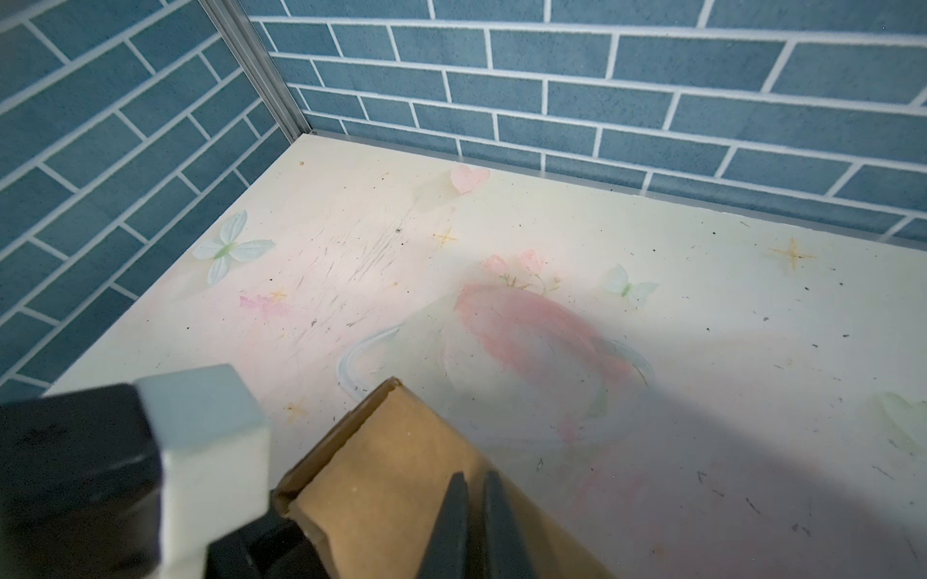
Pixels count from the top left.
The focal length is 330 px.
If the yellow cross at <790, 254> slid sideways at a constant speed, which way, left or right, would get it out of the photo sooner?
right
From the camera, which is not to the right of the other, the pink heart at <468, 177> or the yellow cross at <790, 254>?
the pink heart
